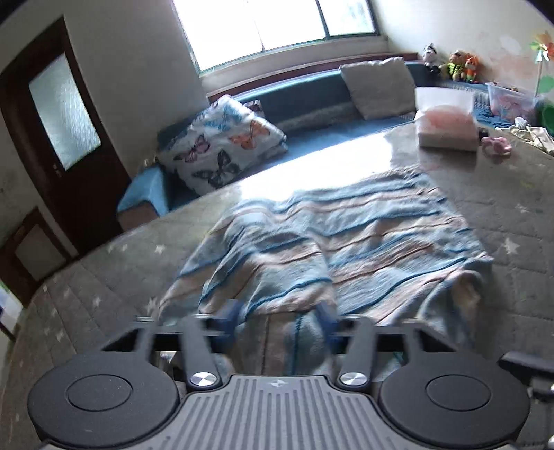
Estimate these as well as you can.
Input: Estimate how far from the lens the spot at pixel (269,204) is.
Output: About 34.8 cm from the camera.
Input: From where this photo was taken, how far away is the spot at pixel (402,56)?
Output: Approximately 184.5 cm.
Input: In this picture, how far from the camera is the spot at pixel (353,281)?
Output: That's 23.4 cm.
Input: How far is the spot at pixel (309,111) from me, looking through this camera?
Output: The depth is 164.0 cm.
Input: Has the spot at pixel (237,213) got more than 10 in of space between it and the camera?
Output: yes
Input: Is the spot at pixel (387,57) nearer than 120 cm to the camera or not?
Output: no
